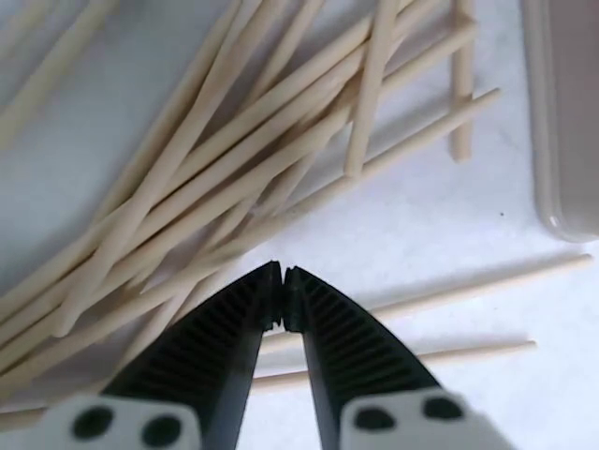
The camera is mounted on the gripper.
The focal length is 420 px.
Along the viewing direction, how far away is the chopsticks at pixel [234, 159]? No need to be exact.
Roughly 5 inches.
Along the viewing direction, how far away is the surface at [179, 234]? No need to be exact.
Roughly 5 inches.
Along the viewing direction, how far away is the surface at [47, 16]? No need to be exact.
Roughly 5 inches.
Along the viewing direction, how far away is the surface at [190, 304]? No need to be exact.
Roughly 5 inches.
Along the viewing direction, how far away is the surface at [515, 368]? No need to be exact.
Roughly 7 inches.
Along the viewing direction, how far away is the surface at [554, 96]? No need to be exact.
Roughly 6 inches.
